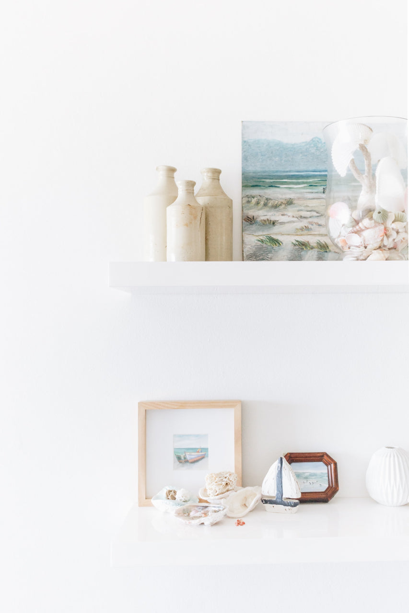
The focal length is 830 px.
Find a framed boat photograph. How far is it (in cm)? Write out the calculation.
Position in the image: (186, 444)
Edge pixels: (138, 469), (240, 415)
Size in pixels = sqrt((240 - 138)^2 + (469 - 415)^2) = 115 px
True size ≈ 23.3 cm
Depth = focal length * true size / size in pixels = 830 * 23.3 / 115 = 168.2 cm
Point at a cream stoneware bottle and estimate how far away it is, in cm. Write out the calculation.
Position in the image: (158, 215)
Edge pixels: (151, 260), (166, 166)
Size in pixels = sqrt((166 - 151)^2 + (260 - 166)^2) = 95 px
True size ≈ 18.5 cm
Depth = focal length * true size / size in pixels = 830 * 18.5 / 95 = 161.6 cm
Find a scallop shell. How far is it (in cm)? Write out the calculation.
Position in the image: (201, 514)
Edge pixels: (174, 514), (227, 512)
Size in pixels = sqrt((227 - 174)^2 + (514 - 512)^2) = 53 px
True size ≈ 9.8 cm
Depth = focal length * true size / size in pixels = 830 * 9.8 / 53 = 153.5 cm
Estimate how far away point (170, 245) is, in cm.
155.8
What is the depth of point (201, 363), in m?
1.696
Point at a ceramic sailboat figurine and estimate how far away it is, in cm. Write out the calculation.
Position in the image: (280, 488)
Edge pixels: (280, 457), (280, 512)
Size in pixels = 512 - 457 = 55 px
True size ≈ 10.7 cm
Depth = focal length * true size / size in pixels = 830 * 10.7 / 55 = 161.5 cm
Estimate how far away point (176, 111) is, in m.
1.709
